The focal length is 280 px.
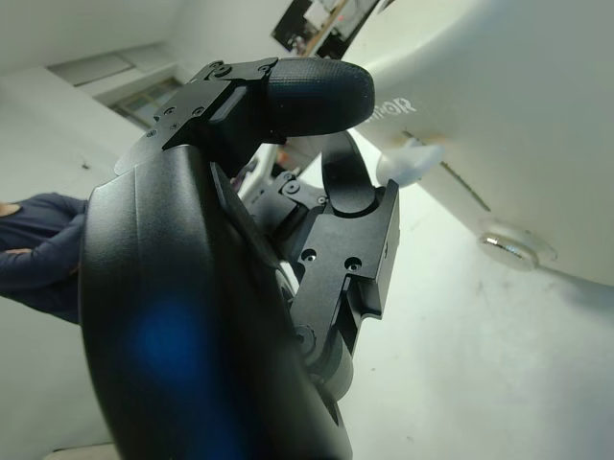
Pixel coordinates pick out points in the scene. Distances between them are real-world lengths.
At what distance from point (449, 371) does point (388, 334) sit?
65 millimetres

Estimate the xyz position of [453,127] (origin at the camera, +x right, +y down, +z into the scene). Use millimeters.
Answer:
(57, -35, 106)

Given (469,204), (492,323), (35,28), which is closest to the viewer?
(469,204)

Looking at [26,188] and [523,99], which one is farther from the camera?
[26,188]

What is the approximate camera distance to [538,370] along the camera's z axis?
15.7 cm

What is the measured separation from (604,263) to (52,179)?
2.911 m

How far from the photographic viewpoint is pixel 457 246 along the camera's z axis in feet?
0.805

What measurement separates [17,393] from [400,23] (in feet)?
8.905

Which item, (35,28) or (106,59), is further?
(106,59)

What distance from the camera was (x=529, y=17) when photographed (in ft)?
0.213

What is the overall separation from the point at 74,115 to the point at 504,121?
10.595 feet

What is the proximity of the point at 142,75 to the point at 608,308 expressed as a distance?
4203 millimetres

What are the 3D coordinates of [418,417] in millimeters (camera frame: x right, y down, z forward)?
(83, 136, 198)

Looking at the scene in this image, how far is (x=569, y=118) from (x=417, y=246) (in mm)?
215

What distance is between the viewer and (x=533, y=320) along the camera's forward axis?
17.2 centimetres

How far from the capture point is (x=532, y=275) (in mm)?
185

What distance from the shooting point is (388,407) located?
0.727 ft

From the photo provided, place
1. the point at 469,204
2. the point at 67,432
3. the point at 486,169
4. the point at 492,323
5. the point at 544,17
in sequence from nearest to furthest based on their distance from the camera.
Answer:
the point at 544,17, the point at 486,169, the point at 469,204, the point at 492,323, the point at 67,432

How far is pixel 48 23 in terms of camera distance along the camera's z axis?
230.7cm

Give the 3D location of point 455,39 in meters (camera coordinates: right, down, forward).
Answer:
(0.042, -0.049, 0.076)

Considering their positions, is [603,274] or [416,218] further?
[416,218]

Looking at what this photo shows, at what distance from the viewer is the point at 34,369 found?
1805 mm

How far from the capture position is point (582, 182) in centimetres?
9.6
